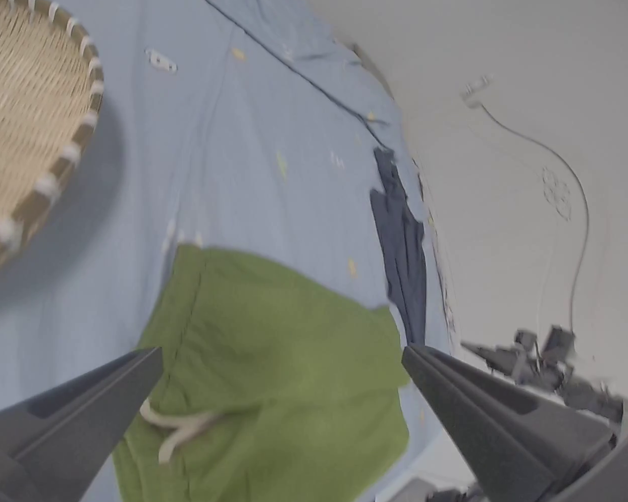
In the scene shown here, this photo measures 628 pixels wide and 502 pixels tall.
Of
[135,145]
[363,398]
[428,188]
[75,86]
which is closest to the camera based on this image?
[75,86]

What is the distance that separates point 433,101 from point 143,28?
1462 millimetres

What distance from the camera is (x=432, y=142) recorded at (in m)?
1.211

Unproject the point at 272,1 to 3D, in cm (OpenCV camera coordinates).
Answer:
(-8.5, -61.2, 46.8)

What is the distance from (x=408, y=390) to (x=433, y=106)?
4.489 feet

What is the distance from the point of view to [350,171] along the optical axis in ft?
1.998

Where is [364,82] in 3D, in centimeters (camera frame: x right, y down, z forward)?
(18.0, -55.4, 76.3)

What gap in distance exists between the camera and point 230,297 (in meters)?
0.249

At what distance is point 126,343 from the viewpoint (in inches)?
6.92

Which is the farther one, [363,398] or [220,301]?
[363,398]

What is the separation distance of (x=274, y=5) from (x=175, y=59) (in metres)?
0.398

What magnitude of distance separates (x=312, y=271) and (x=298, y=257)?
0.119ft

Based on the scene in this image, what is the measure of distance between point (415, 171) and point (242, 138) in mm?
1043

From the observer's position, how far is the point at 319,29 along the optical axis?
626 mm

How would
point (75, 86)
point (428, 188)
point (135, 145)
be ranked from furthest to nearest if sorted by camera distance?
point (428, 188) > point (135, 145) > point (75, 86)

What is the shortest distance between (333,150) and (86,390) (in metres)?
0.597

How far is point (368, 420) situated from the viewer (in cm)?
39.7

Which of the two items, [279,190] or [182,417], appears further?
[279,190]

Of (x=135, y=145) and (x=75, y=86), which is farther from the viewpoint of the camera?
(x=135, y=145)

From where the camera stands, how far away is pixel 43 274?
5.25 inches

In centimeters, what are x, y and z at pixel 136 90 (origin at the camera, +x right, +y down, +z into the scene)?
(-19.9, -18.1, 22.0)

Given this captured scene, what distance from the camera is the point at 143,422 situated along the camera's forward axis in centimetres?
14.7

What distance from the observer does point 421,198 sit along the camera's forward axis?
3.709 ft
